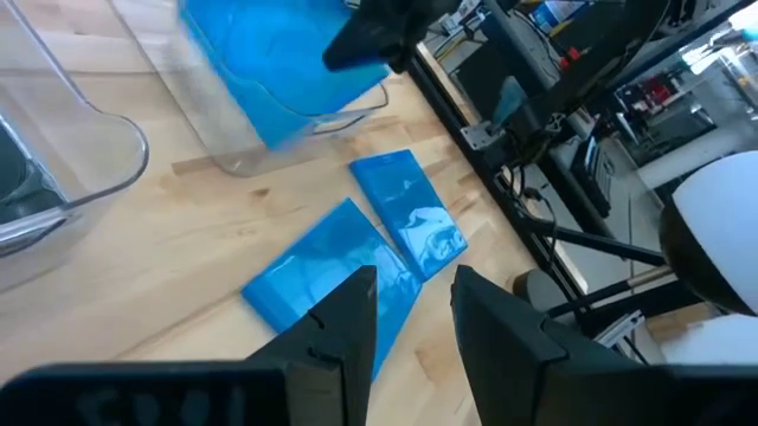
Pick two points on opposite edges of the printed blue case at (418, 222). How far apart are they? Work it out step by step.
True size ≈ 17.7 cm
Edge pixels: (377, 156), (445, 265)
Size in the image = √((445 − 377)² + (265 − 156)²) = 128 px
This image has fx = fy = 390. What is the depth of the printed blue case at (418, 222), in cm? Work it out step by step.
Depth = focal length × true size ÷ size in the image = 390 × 17.7 ÷ 128 = 53.9 cm
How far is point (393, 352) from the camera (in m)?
0.402
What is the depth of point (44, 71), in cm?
27.5
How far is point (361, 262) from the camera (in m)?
0.422
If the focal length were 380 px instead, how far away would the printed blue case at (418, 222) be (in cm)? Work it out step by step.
Depth = focal length × true size ÷ size in the image = 380 × 17.7 ÷ 128 = 52.5 cm
